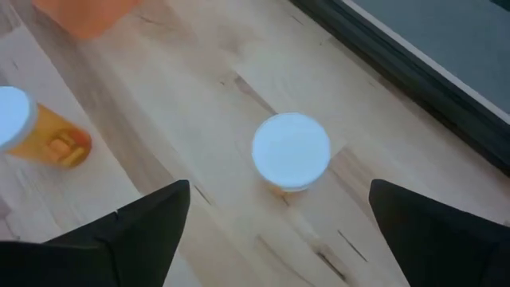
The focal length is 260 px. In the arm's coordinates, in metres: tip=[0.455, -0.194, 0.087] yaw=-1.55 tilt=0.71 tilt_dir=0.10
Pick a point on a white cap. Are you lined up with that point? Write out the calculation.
White cap: pixel (291, 150)
Spot straight below the gripper: (277, 210)
Gap right in the image ≈ 0.008 m
Gap up in the image ≈ 0.028 m
Image right, in the arm's axes = (cos(yaw), sin(yaw)) = (cos(-1.55), sin(-1.55)) = (0.021, -1.000)
Image up, in the arm's axes = (-sin(yaw), cos(yaw)) = (1.000, 0.021)
Move = gap right × image right + gap up × image up = 0.008 × (0.021, -1.000) + 0.028 × (1.000, 0.021) = (0.028, -0.007) m
New position = tip + move = (0.455, -0.194) + (0.028, -0.007) = (0.483, -0.201) m
Distance to move = √(0.028² + (-0.007)²) = 0.029 m
Lined up (within 0.02 m)? 0.029 ≥ 0.02, so no
